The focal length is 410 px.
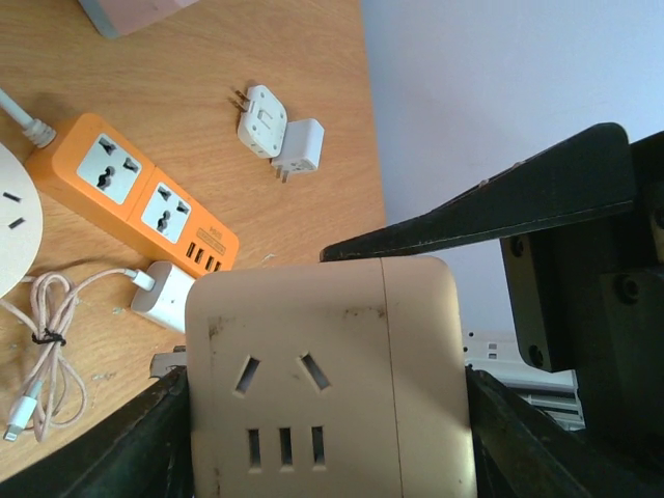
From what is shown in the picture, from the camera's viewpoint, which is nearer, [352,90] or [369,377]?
[369,377]

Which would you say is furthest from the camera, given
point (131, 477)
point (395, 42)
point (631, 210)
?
point (395, 42)

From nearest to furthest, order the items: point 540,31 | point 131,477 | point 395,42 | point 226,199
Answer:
point 131,477 → point 226,199 → point 540,31 → point 395,42

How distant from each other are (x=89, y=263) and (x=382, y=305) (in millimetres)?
258

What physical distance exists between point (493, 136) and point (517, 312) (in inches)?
24.18

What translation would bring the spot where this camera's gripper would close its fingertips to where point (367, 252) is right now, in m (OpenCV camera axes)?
(0.010, -0.032, 0.014)

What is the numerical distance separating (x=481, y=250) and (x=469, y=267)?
41mm

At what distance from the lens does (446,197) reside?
2.466 feet

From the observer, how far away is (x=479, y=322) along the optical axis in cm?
79.2

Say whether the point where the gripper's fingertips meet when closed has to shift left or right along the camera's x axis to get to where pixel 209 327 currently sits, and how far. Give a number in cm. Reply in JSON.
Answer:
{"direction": "left", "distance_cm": 2.5}

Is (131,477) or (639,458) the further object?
(639,458)

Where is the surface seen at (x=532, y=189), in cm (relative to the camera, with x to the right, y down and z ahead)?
(5.0, -1.4, 9.8)

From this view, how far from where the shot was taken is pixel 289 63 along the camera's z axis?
19.30 inches

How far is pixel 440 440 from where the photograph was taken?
78 millimetres

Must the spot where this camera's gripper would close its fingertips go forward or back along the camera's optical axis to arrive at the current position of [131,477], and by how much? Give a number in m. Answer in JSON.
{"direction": "back", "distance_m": 0.029}

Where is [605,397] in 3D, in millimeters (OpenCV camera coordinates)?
(80, 44, 117)

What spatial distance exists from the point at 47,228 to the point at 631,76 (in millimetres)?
740

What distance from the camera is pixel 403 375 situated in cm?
7.9

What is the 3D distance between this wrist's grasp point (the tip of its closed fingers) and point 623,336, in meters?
0.08

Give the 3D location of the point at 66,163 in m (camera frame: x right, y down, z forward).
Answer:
(-0.151, -0.048, 0.232)

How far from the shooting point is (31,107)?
0.24 m

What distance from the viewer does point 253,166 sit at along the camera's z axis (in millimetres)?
426

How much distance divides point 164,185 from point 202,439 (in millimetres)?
245

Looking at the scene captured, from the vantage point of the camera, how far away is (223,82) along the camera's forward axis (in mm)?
389

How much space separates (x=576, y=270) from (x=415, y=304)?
73 mm

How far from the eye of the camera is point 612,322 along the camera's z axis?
10.8 cm

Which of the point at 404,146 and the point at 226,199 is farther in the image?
the point at 404,146
